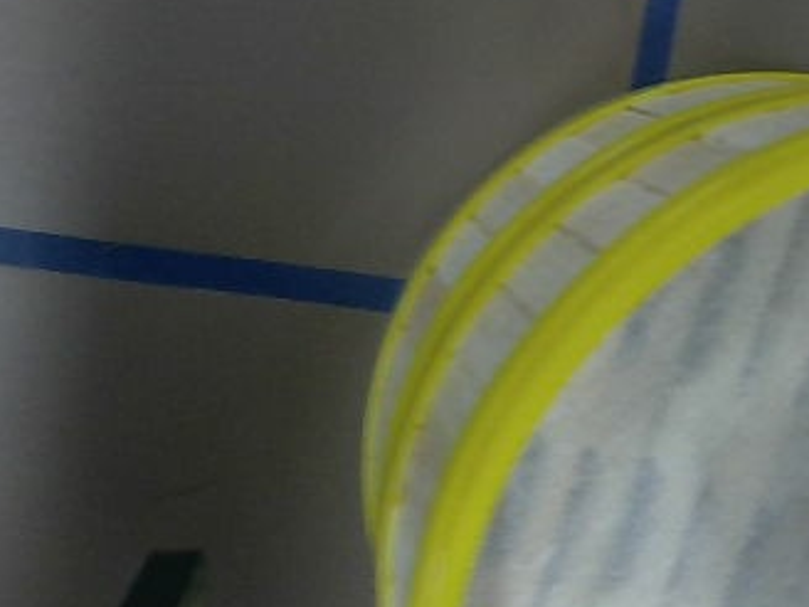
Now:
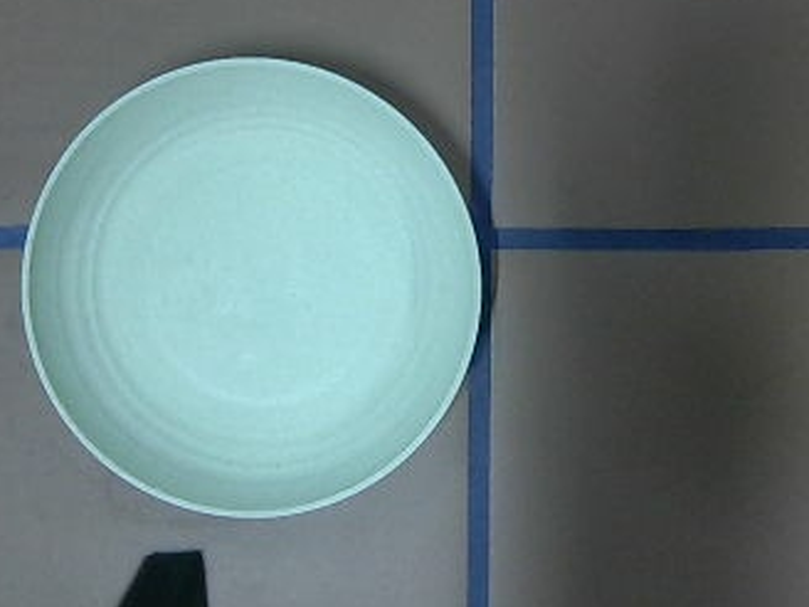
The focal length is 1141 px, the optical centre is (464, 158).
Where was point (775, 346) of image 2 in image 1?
[198, 445]
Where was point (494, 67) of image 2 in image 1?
out of view
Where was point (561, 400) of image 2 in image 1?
out of view
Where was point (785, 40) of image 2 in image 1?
out of view
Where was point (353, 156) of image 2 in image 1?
out of view
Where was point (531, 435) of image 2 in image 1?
out of view
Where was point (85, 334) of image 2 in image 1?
out of view
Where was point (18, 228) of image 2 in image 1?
out of view
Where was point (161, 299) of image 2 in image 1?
out of view
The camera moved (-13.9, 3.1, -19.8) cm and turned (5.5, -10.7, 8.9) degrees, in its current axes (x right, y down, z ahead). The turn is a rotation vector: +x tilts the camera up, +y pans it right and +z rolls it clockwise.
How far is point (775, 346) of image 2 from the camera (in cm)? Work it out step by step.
In image 1: (198, 445)
Lens distortion: small
With the camera's turn undone = (198, 445) rotated by (-5.5, 10.7, -8.9) degrees = (466, 579)
Disparity in x = 466 − 775 = -309 px
Pixels from centre = 466 − 464 = 2 px
Depth = (focal length × move right − pixels from centre × move ahead) / disparity = (1141 × (-13.9) − 2 × (-19.8)) / (-309) = (-15859.9 − (-39.6)) / (-309) = -15820.3 / (-309) = 51.2 cm
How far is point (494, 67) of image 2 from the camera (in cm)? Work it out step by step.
In image 1: out of view, so can't triangulate
Depth by eye ≈ 51.7 cm
